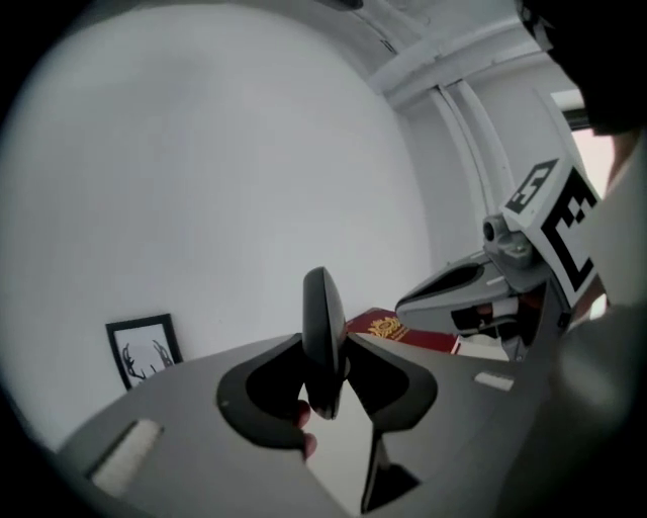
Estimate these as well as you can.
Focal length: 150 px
- measured depth of pixel (396, 270): 586 millimetres
- distance camera to pixel (202, 187): 248 millimetres
- true distance pixel (225, 191) to pixel (396, 270): 621 millimetres
- sensor-to-pixel (191, 281) distance: 235 millimetres
- distance to pixel (372, 246) minus distance to pixel (242, 227): 215 millimetres
- farther from camera (pixel (225, 191) vs pixel (445, 235)): pixel (445, 235)
- Distance (pixel (372, 246), pixel (242, 227)): 401 millimetres
